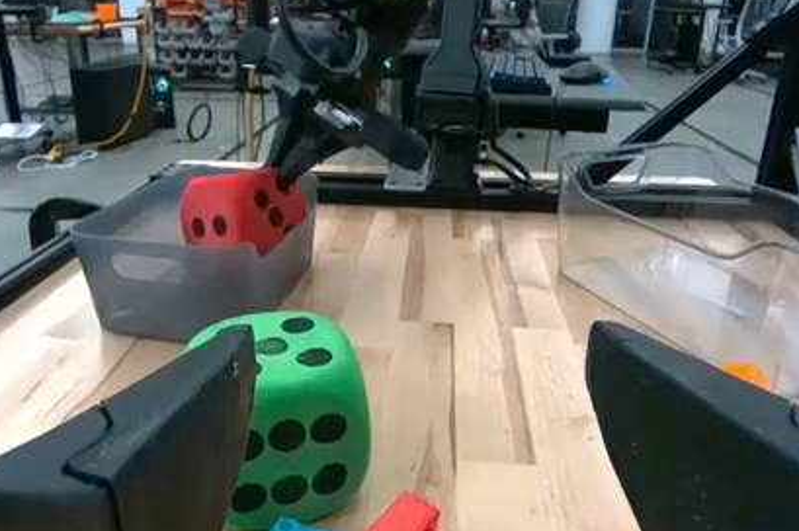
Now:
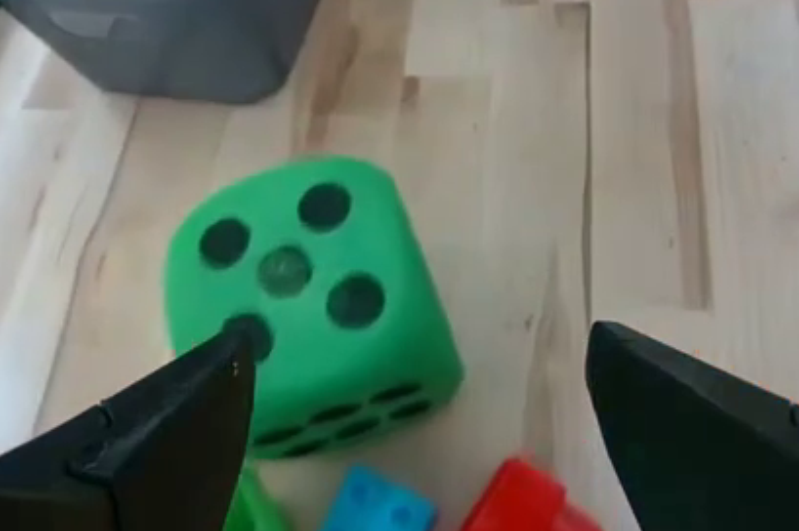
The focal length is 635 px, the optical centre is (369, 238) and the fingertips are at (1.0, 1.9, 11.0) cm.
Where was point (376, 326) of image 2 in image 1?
[326, 366]
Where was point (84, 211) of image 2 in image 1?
[75, 393]
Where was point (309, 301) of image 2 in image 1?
[285, 357]
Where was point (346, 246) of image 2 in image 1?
[310, 339]
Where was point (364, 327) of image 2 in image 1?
[318, 366]
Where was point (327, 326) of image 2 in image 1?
[296, 365]
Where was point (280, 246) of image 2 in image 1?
[268, 338]
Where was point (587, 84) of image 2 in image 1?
[451, 359]
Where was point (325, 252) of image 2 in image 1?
[296, 341]
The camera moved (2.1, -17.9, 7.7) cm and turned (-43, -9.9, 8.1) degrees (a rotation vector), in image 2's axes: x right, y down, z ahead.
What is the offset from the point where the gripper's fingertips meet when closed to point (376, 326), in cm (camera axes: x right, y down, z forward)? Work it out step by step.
Same point in image 1: (326, 366)
Lens distortion: small
Without the rotation = (326, 366) rotated by (43, 9.9, -8.1) degrees = (426, -156)
Parallax in y = -156 − 326 = -482 px
Pixels from centre = -156 − 238 = -394 px
Depth = (focal length × move down − pixels from centre × move ahead) ÷ parallax = (635 × (-17.9) − (-394) × 7.7) ÷ (-482) = (-11366.5 − (-3033.8)) ÷ (-482) = -8332.7 ÷ (-482) = 17.3 cm
Right of the camera = (x − centre x) × depth ÷ focal length = (376 − 369) × 17.3 ÷ 635 = 0.2 cm
Down from the camera = (y − centre y) × depth ÷ focal length = (326 − 238) × 17.3 ÷ 635 = 2.4 cm
Offset = (right, down, depth) − fingertips = (0.2, 2.4, 17.3) − (1.0, 1.9, 11.0) = (-0.8, 0.5, 6.3) cm
Between the fingers? no
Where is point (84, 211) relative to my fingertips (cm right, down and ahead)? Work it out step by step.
Same point in image 1: (75, 393)
Lens distortion: small
Without the rotation = (75, 393) rotated by (43, 9.9, -8.1) degrees = (173, -75)
Parallax in y = -75 − 211 = -286 px
Pixels from centre = -75 − 238 = -313 px
Depth = (focal length × move down − pixels from centre × move ahead) ÷ parallax = (635 × (-17.9) − (-313) × 7.7) ÷ (-286) = (-11366.5 − (-2410.1)) ÷ (-286) = -8956.4 ÷ (-286) = 31.3 cm
Right of the camera = (x − centre x) × depth ÷ focal length = (84 − 369) × 31.3 ÷ 635 = -14.0 cm
Down from the camera = (y − centre y) × depth ÷ focal length = (211 − 238) × 31.3 ÷ 635 = -1.3 cm
Offset = (right, down, depth) − fingertips = (-14.0, -1.3, 31.3) − (1.0, 1.9, 11.0) = (-15.0, -3.2, 20.3) cm
Between the fingers? no
